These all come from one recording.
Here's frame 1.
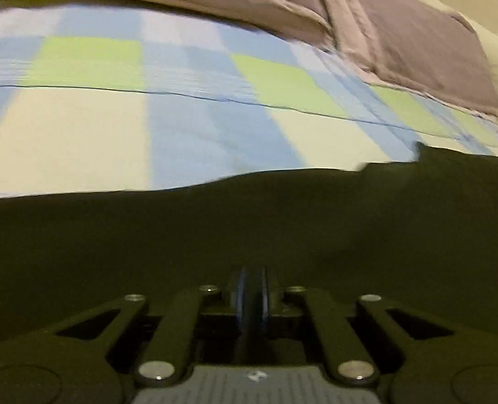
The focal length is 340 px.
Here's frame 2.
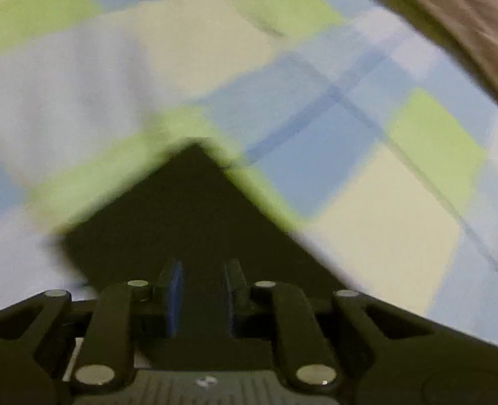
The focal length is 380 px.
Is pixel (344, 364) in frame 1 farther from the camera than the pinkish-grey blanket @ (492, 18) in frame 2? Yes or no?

no

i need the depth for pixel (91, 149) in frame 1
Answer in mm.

258 millimeters

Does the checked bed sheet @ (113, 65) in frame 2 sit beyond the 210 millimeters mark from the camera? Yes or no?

yes

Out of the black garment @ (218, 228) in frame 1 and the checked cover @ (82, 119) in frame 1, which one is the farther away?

the checked cover

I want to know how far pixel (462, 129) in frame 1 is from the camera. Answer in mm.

670 millimeters

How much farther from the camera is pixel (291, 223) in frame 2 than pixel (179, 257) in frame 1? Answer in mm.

122 millimeters

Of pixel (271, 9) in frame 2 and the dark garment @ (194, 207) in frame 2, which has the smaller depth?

the dark garment @ (194, 207) in frame 2

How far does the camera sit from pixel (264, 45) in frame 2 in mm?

416 millimeters

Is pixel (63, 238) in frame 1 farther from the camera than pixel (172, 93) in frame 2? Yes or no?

no

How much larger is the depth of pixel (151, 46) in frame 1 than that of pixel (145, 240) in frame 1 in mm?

263 millimeters

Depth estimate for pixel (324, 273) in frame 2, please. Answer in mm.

297 millimeters

